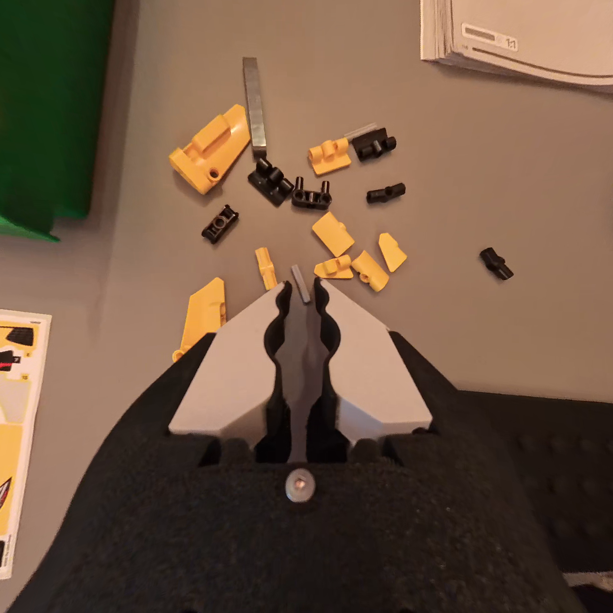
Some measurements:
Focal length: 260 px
Checking the instruction booklet at (517, 40) against the yellow connector at (266, 268), the one with less depth is the yellow connector.
The green box at (43, 116) sits 10.0 cm from the camera.
The depth offset of the sticker sheet at (16, 398) relative to the spot at (352, 585) is 9.4 cm.
From the viewpoint of this photo, the spot at (197, 25) is 14.8 cm away.
Measured from the camera, the small grey axle at (300, 283) sits behind the spot at (258, 396) by 8.3 cm.
In terms of distance to the camera, between the spot at (464, 28) and the spot at (5, 578) the larger belongs to the spot at (464, 28).
The distance between the lens and the spot at (586, 533) is 15.5 cm.
